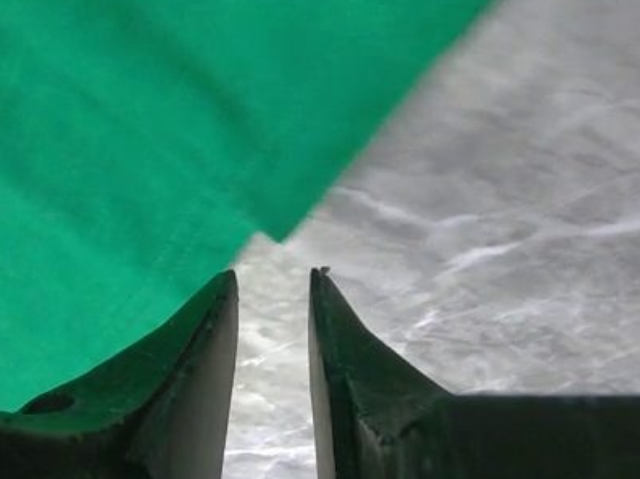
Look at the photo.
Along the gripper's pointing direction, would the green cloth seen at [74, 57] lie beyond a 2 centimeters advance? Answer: yes
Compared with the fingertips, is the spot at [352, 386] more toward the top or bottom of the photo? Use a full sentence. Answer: The spot at [352, 386] is closer to the bottom edge than the fingertips.
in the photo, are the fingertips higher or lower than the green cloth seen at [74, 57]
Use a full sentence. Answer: In the photo, the fingertips appear lower than the green cloth seen at [74, 57].
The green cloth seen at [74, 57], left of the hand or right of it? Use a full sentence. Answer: To grasp the green cloth seen at [74, 57], the jaws have to slide left.
